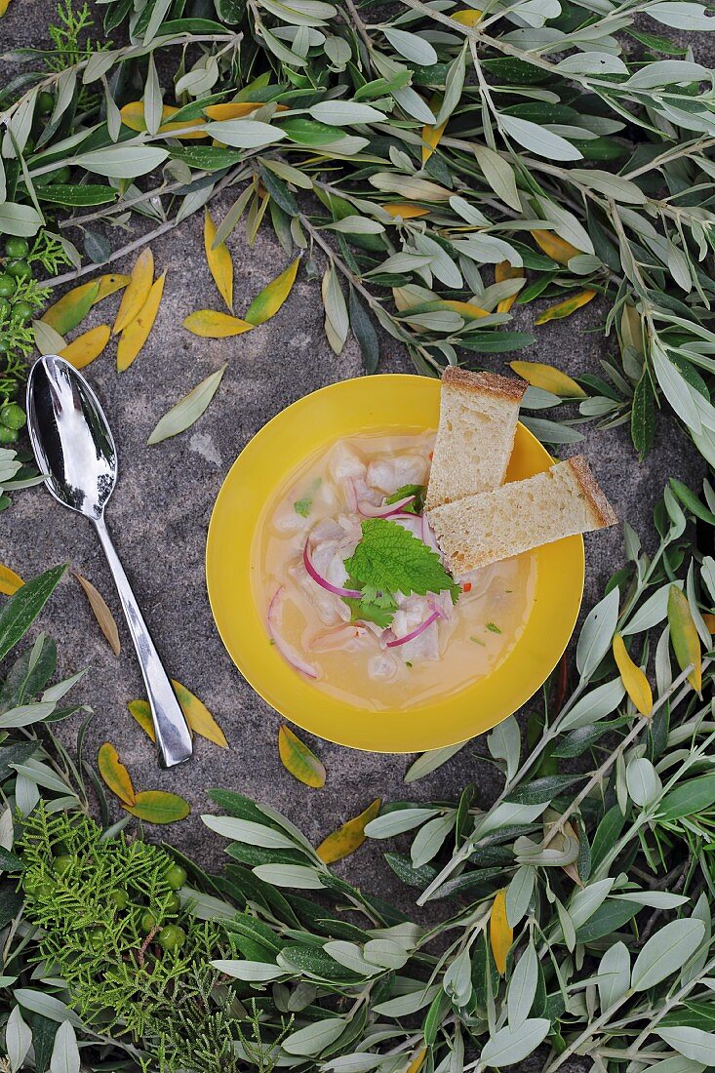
Tell me the distance from the viewpoint to pixel x=695, y=116. Answer in centimetres. Answer in a sentence.

It's about 55.8 centimetres away.

Tell me the distance from the viewpoint to the red onion slice @ x=281, y=640. Answer in centimetres. Tell me briefly.

Around 61.2 centimetres.

How far is the silver spoon @ x=88, y=494 from where the picture was taken (centimetres)? Answer in a sentence.

It's roughly 62.4 centimetres from the lens.

distance camera the toasted bread slice @ x=520, y=515
Answer in centimetres. Answer in a sentence.

That's 59.6 centimetres.

What is the distance between the camera and the yellow bowl @ x=252, y=625 (centimetres)? Answer in a sentence.

I'd estimate 60.8 centimetres.

Please compute the straight-line distance between pixel x=326, y=41 and the toasted bread slice @ x=520, y=515. Answer in centimetres. Answer in a sentence.

The distance is about 22.9 centimetres.

What's the distance between the yellow bowl @ x=252, y=625 and the silver spoon @ x=88, y=494 (centimetres)? Tell me briefly.

roughly 10.1 centimetres

